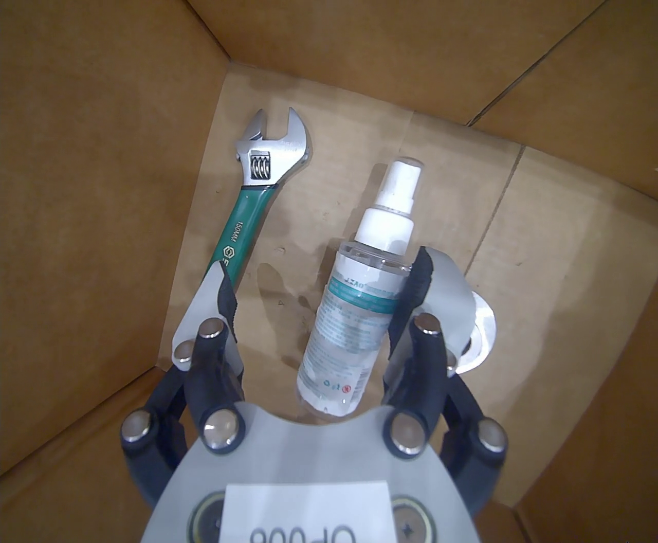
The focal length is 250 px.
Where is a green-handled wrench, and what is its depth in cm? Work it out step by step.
Position in the image: (247, 206)
Endpoints: (208, 266), (295, 112)
Size in pixels = √((295 − 208)² + (266 − 112)²) = 177 px
Actual size ≈ 10.3 cm
Distance from the camera = focal length × actual size ÷ size in pixels = 250 × 10.3 ÷ 177 = 14.5 cm
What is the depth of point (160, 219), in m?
0.136
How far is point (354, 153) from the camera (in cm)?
13.9
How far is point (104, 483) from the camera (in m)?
0.105
